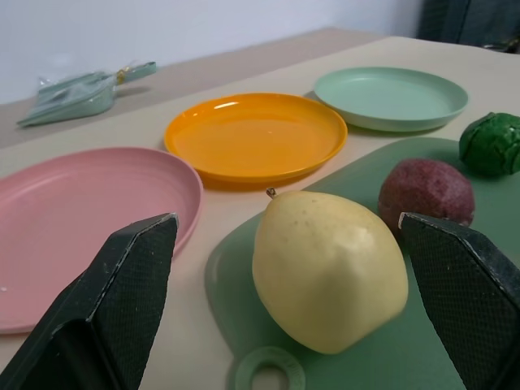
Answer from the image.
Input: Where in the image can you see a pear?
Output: (330, 271)
